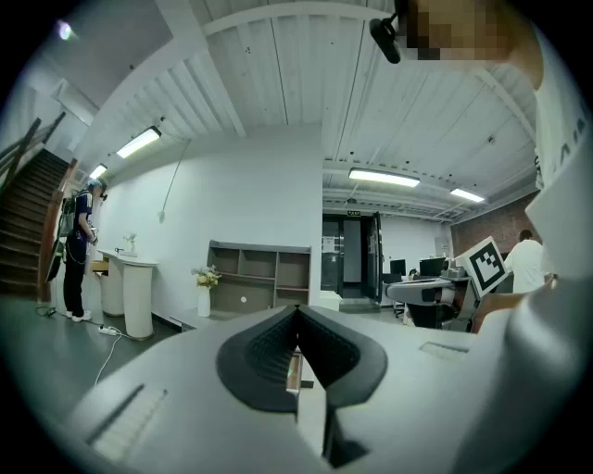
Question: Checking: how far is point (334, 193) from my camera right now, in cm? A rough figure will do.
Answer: Roughly 296cm

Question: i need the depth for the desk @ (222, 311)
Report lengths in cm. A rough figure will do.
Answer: Roughly 106cm

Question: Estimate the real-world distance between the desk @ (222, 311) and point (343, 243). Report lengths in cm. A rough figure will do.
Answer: Roughly 341cm

